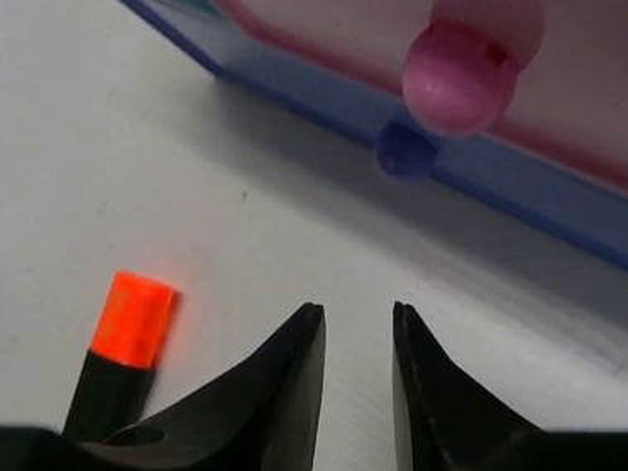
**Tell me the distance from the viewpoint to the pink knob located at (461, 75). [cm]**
10.0

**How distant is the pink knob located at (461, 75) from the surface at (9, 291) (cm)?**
26.3

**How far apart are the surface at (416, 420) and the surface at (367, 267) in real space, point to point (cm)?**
14.7

